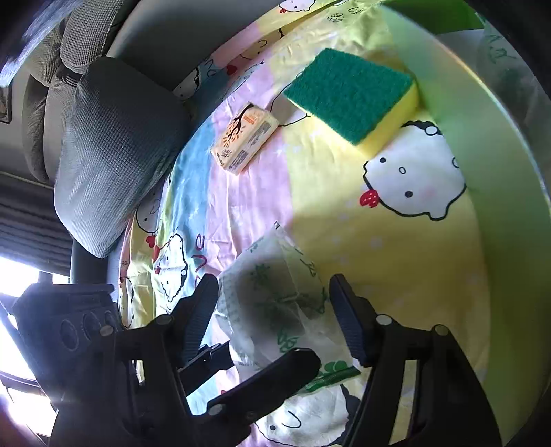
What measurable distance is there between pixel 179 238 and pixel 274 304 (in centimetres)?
21.2

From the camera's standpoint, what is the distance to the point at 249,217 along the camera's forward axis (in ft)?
0.622

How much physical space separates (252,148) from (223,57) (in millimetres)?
304

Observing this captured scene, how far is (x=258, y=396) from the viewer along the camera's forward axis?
6.2 cm

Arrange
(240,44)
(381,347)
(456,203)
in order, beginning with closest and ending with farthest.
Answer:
(381,347) < (456,203) < (240,44)

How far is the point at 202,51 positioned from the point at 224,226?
40.2 cm

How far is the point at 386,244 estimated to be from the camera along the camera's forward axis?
10.9 centimetres

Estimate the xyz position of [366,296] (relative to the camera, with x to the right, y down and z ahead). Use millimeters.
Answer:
(53, 42, 110)

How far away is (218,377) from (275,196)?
0.190 metres

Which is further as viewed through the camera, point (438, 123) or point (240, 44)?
point (240, 44)

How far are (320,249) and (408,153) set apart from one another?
0.086m

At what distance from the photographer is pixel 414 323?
8.7cm

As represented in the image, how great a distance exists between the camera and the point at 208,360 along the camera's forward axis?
12.1 centimetres

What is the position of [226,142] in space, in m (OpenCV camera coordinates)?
(-0.053, -0.087, 0.208)

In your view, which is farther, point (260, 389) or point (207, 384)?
point (207, 384)

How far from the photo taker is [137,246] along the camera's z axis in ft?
1.278

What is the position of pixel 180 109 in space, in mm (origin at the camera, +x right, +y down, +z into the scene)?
(-190, -230, 347)

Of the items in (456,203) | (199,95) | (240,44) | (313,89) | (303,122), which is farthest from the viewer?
(199,95)

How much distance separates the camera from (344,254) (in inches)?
4.92

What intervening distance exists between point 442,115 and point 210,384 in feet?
0.999

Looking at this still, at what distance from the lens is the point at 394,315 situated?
0.314 feet

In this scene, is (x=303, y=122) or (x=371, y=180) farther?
(x=303, y=122)

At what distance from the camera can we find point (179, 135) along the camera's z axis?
1.145 feet
